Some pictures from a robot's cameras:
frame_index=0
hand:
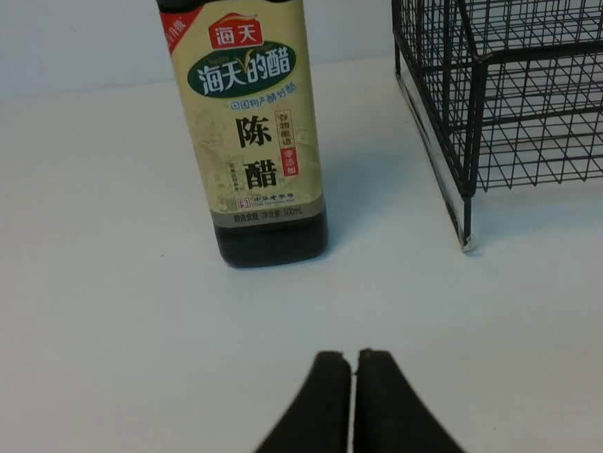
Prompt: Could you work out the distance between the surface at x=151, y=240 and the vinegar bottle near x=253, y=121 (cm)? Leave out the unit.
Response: 12.6

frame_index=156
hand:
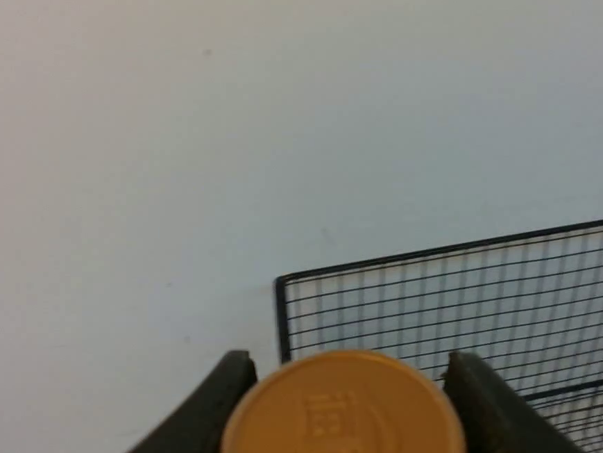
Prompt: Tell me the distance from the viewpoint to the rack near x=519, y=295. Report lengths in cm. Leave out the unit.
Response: 46.0

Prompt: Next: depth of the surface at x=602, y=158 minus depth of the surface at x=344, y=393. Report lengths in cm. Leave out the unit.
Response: 32.3

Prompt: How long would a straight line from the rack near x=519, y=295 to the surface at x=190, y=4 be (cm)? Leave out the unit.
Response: 30.9

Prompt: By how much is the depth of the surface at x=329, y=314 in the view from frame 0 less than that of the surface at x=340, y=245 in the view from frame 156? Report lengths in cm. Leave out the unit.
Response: 6.6

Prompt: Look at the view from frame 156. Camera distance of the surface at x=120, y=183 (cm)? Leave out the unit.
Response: 34.4

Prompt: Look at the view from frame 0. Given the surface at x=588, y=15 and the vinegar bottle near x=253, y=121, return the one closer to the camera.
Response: vinegar bottle near x=253, y=121

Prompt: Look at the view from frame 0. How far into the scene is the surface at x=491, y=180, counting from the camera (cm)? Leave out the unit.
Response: 41.0

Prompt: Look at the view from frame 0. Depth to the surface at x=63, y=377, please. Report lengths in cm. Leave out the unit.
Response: 31.5

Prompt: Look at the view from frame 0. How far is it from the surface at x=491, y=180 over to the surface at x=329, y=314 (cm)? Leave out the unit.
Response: 15.7

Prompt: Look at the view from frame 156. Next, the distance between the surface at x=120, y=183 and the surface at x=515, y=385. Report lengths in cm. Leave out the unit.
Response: 35.7

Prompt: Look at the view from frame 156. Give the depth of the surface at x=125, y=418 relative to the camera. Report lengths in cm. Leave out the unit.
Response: 45.8

